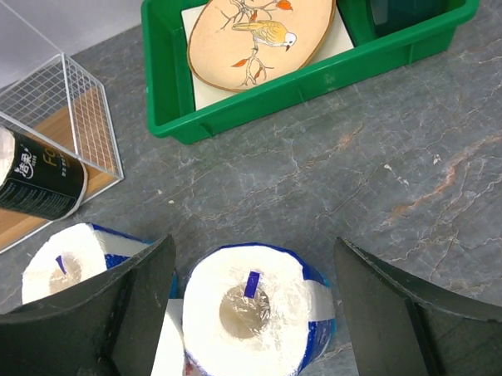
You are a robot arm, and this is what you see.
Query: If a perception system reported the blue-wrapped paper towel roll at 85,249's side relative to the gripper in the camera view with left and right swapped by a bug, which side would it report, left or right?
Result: Right.
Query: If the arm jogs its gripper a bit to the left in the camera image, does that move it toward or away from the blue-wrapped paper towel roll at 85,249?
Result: Toward.
